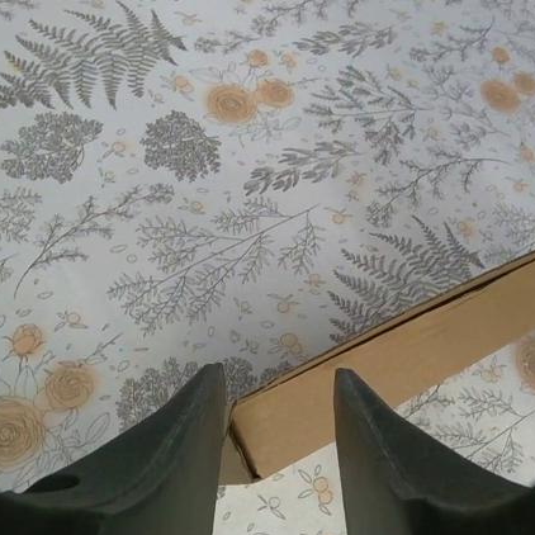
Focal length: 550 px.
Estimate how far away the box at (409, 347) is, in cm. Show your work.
Actual span: about 3.3 cm
Edge pixels: (394, 318), (430, 385)
Apparent span = sqrt((430 - 394)^2 + (385 - 318)^2) = 76 px
Distance from the camera = focal length * actual span / apparent span = 550 * 3.3 / 76 = 23.9 cm
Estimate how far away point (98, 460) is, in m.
0.08
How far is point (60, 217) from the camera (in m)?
0.36
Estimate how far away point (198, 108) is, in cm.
42.5
